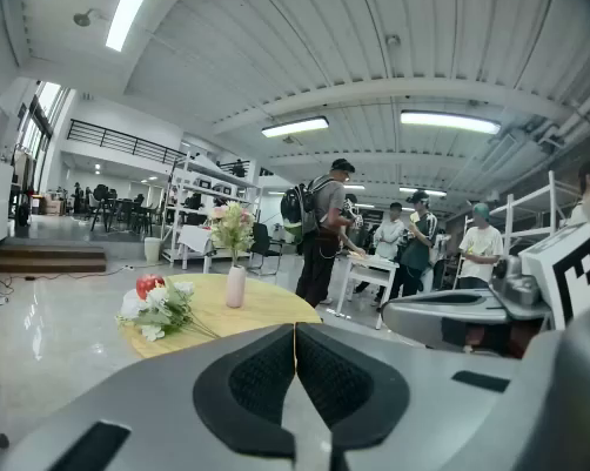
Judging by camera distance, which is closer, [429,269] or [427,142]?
[429,269]

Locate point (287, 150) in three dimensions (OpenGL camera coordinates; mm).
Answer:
(-191, 2134, -4221)

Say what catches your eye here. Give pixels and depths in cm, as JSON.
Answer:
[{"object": "vase", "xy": [234, 287], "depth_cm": 49.8}]

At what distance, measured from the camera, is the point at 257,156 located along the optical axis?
4.52 metres

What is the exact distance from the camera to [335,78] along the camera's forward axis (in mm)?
1735

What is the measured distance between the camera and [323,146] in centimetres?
365.8

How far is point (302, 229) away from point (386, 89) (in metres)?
1.91

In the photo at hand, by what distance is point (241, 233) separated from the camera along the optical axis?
50.4 cm

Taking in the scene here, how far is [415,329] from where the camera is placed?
0.376ft

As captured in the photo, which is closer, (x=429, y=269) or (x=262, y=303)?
(x=262, y=303)

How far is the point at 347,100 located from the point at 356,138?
126.4cm

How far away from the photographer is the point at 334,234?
1.55 meters

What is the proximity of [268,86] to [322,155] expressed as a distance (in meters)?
2.29

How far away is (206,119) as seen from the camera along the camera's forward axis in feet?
9.79

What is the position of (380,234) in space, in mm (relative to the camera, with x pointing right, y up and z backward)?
(1396, 23, -2741)

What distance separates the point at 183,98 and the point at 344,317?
4.20 meters

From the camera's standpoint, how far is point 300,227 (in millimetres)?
1531
